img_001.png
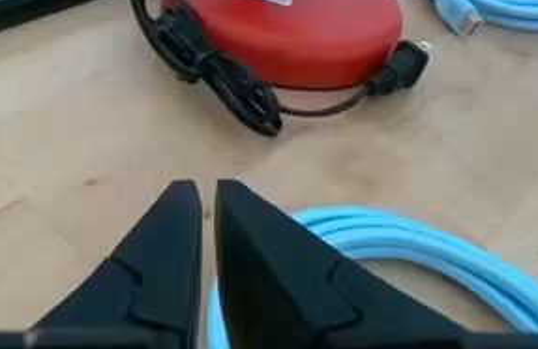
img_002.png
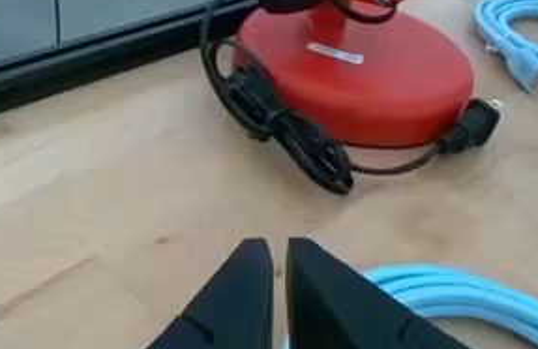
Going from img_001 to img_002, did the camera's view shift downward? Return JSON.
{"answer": "no"}
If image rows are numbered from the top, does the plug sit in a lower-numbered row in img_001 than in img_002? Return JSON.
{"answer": "yes"}
